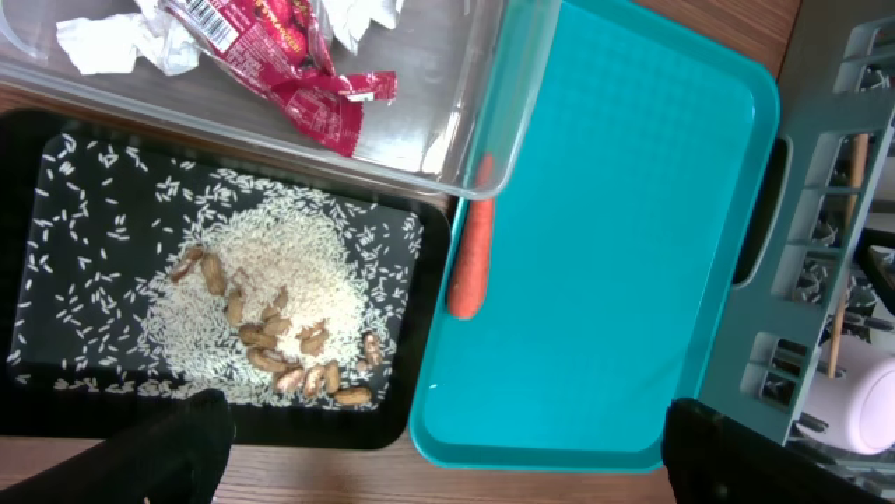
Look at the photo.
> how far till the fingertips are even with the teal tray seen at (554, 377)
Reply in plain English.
The axial distance from the jaws to the teal tray seen at (554, 377) is 10.1 inches.
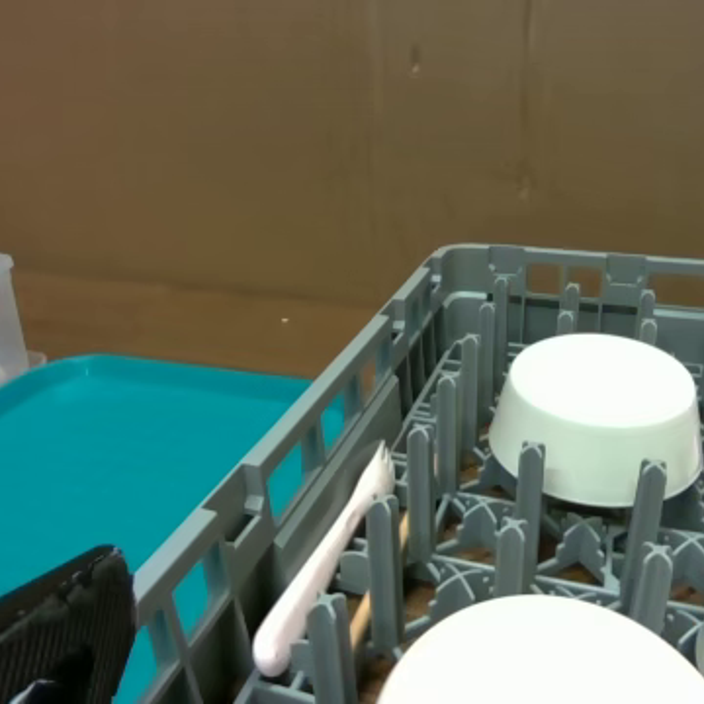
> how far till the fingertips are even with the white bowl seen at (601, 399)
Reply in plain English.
The axial distance from the jaws to the white bowl seen at (601, 399) is 8.1 inches.
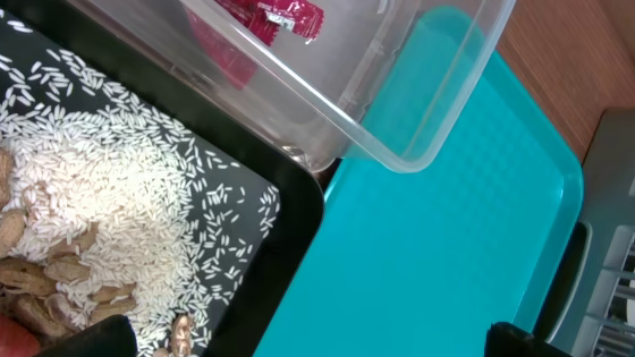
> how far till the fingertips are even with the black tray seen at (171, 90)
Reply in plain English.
The axial distance from the jaws to the black tray seen at (171, 90) is 4.9 inches.
